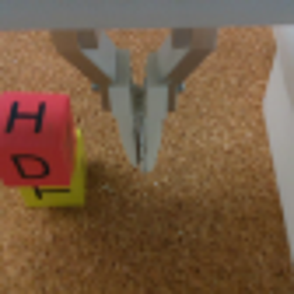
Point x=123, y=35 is 0.0 cm above the table.
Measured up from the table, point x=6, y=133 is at 6.9 cm.
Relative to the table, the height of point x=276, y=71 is 4.3 cm.
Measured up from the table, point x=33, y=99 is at 6.9 cm.
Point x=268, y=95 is 1.8 cm above the table.
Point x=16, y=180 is 4.1 cm above the table.
